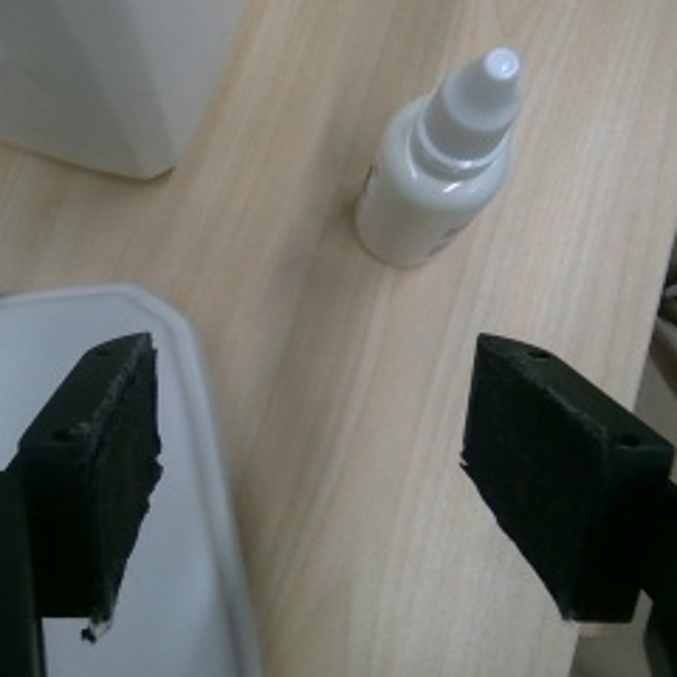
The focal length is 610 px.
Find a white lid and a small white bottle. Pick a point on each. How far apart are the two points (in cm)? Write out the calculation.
White lid: pixel (472, 105), depth: about 11.5 cm
Small white bottle: pixel (441, 167), depth: about 13.2 cm
Difference in the image plane: about 0.7 cm
Depth difference = 13.2 - 11.5 = 1.7 cm
Distance = sqrt(difference in the image plane^2 + depth difference^2) = sqrt(0.7^2 + 1.7^2) = 1.8 cm
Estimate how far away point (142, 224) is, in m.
0.193
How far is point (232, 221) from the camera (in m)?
0.192
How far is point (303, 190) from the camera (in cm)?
19.3
